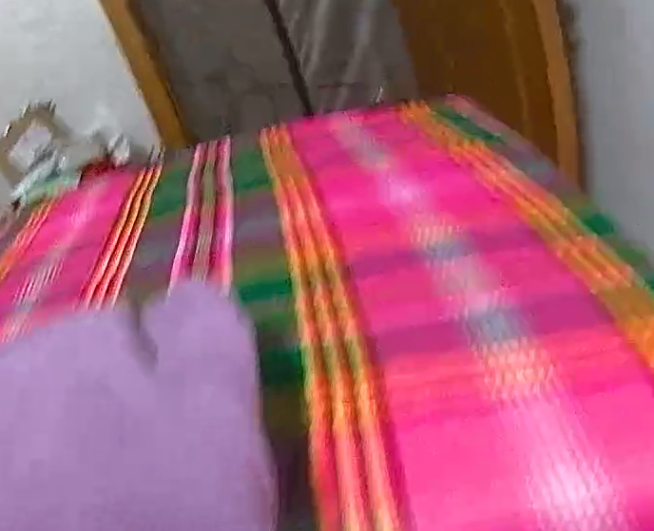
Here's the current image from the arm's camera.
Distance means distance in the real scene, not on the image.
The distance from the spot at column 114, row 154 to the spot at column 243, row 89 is fifty-nine centimetres.
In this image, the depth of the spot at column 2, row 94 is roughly one hundred forty-four centimetres.
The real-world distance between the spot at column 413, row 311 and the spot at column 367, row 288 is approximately three centimetres.
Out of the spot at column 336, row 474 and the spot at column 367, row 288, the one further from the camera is the spot at column 367, row 288.
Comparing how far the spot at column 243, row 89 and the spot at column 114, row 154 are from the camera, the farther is the spot at column 243, row 89.
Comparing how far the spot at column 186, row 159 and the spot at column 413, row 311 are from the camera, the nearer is the spot at column 413, row 311.
